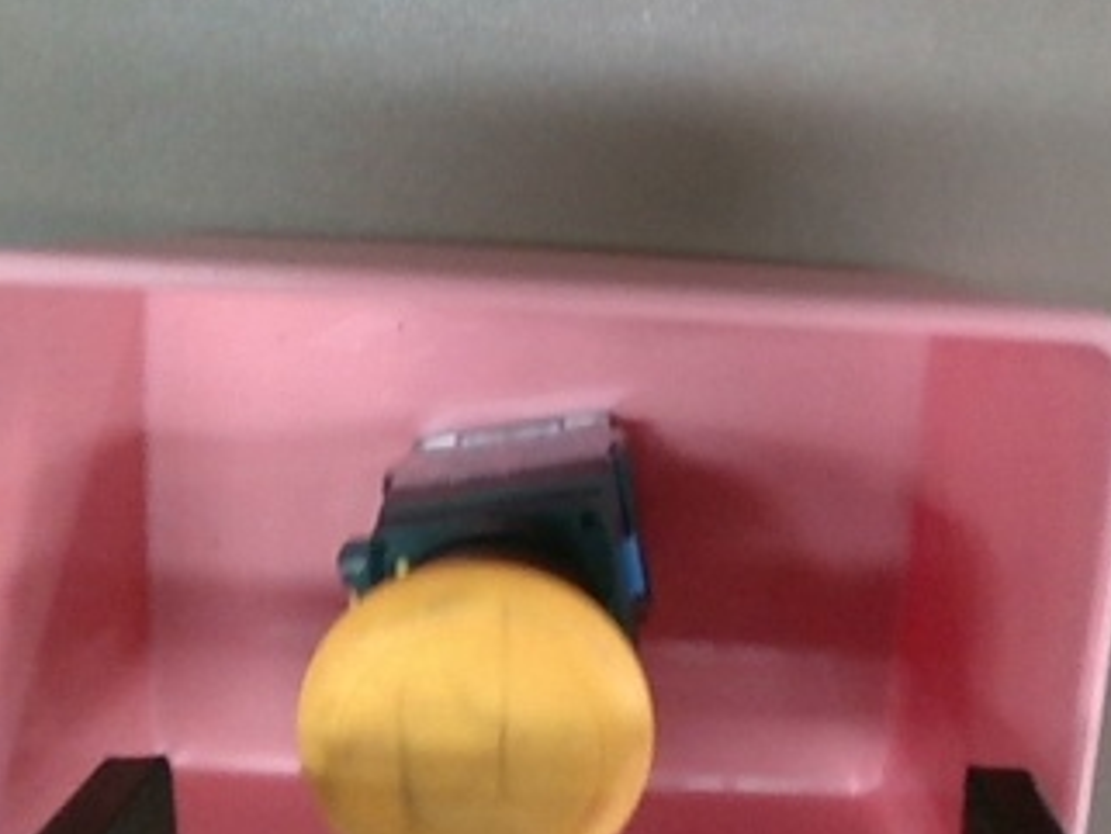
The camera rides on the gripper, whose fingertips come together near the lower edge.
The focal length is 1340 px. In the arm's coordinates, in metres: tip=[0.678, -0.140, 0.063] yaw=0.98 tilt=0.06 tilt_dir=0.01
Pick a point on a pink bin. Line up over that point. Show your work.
Pink bin: pixel (1078, 517)
Where the gripper would land: (581, 800)
Offset right in the picture: about 0.060 m
Offset up in the picture: about 0.034 m
Picture right, in the arm's axes = (cos(yaw), sin(yaw)) = (cos(0.98), sin(0.98)) = (0.557, 0.830)
Picture up, in the arm's axes = (-sin(yaw), cos(yaw)) = (-0.830, 0.557)
Move = offset right * picture right + offset up * picture up = 0.060 * (0.557, 0.830) + 0.034 * (-0.830, 0.557) = (0.005, 0.069) m
Target = tip + move = (0.678, -0.140) + (0.005, 0.069) = (0.683, -0.071) m
Length of the move = sqrt(0.005^2 + 0.069^2) = 0.069 m
Already lined up (within 0.02 m)? 0.069 >= 0.02, so no
